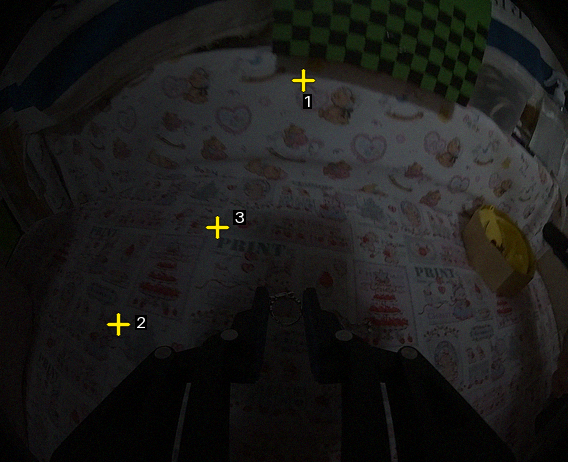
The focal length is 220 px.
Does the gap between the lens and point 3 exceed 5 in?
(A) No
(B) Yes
B
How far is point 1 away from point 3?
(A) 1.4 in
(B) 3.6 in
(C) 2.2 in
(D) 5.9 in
D
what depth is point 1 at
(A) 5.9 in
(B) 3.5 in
A
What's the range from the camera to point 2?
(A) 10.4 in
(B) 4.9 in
B
